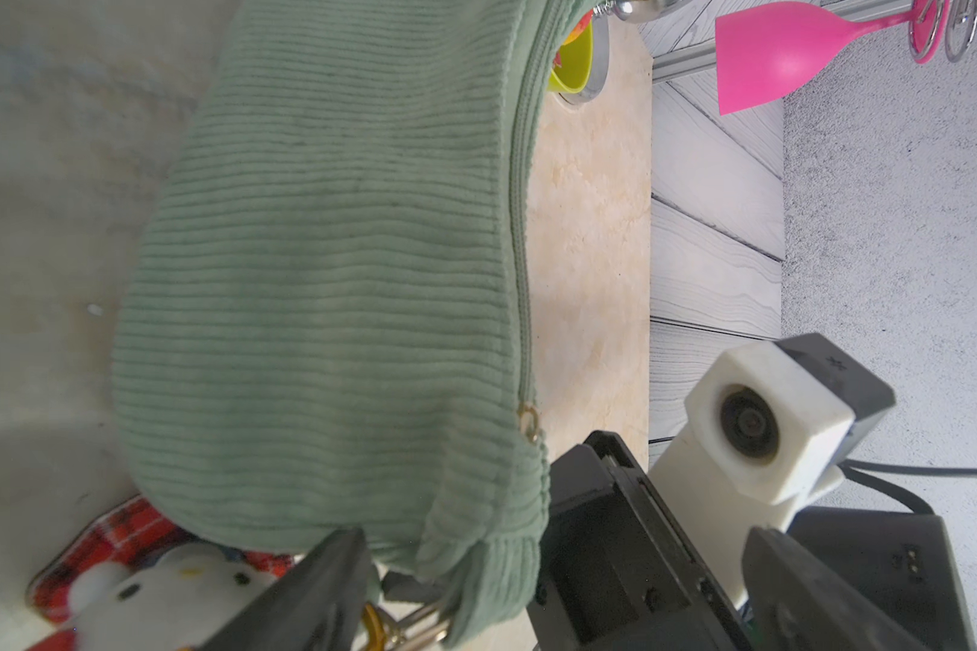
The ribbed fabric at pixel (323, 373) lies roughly 2.7 inches from the fingertips.
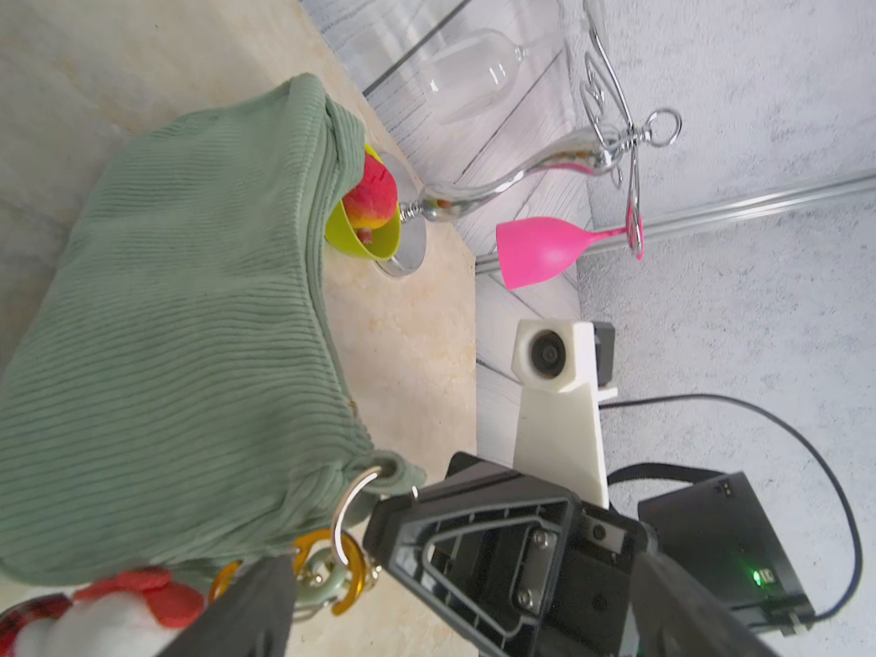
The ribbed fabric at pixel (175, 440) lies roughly 4.5 inches from the fingertips.
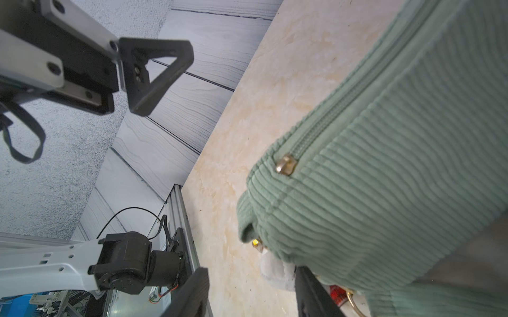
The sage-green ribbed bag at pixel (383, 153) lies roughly 3.2 inches from the fingertips.
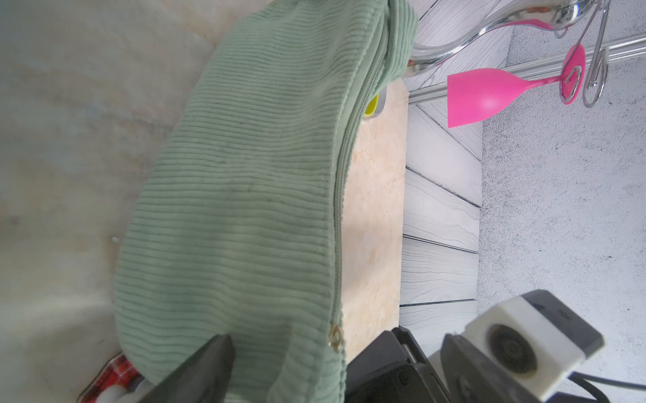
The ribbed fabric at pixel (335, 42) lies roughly 5.9 inches from the fingertips.
